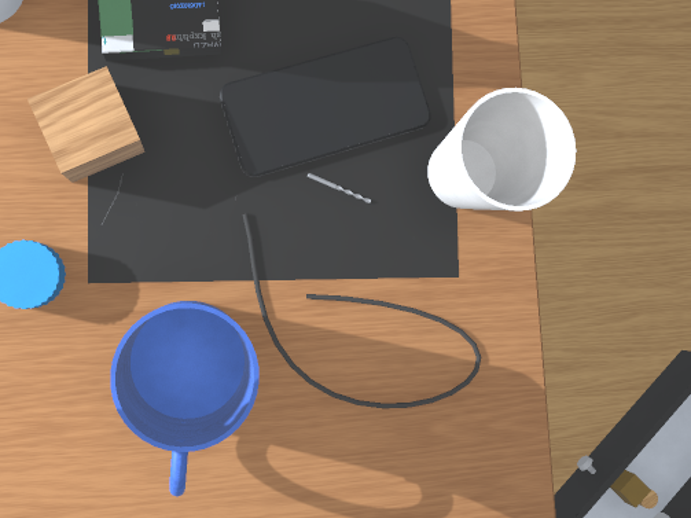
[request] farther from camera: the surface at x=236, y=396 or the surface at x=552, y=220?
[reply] the surface at x=552, y=220
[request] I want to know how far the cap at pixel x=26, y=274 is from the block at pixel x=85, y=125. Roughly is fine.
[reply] 109 millimeters
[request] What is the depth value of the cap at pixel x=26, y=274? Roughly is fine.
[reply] 544 millimeters
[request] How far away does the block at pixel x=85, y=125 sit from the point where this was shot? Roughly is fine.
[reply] 533 millimeters
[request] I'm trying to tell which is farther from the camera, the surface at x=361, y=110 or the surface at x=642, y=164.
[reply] the surface at x=642, y=164
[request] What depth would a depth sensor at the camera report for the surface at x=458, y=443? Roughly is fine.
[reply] 622 millimeters
